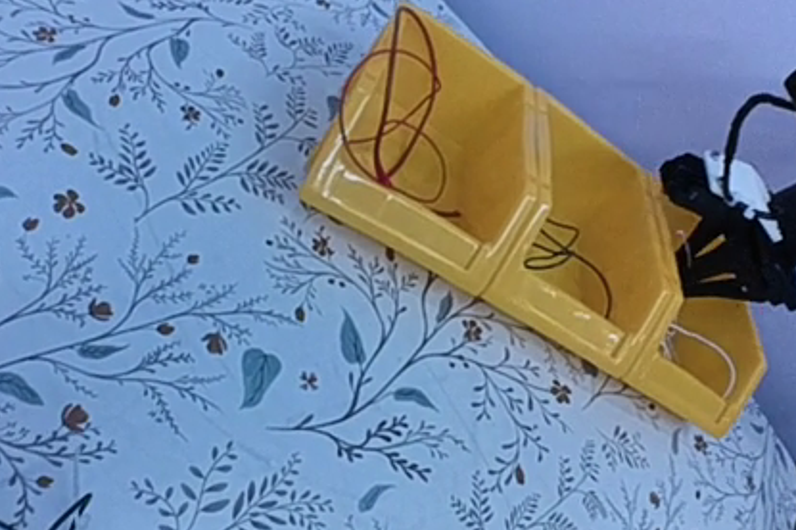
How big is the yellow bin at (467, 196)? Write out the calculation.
Real size ≈ 13.2 cm
Edge pixels: (344, 96), (547, 209)
Size in pixels = √((547 − 344)² + (209 − 96)²) = 232 px
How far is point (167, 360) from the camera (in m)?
0.28
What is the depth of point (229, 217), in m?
0.34
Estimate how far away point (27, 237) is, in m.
0.27
